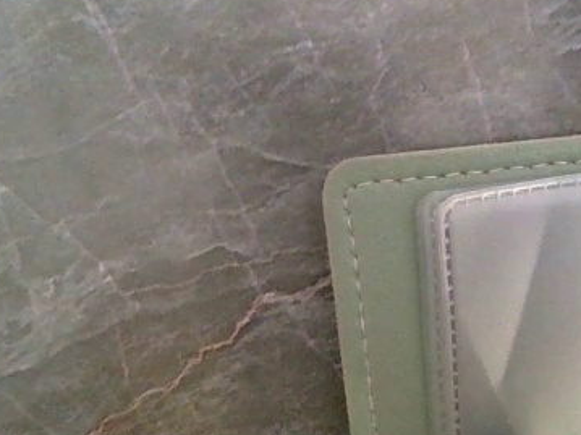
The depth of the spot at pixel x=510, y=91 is 9 centimetres.
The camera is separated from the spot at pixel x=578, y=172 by 8 centimetres.
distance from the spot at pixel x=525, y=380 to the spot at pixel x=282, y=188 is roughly 4 centimetres
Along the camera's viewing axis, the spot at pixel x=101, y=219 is 9 centimetres out.
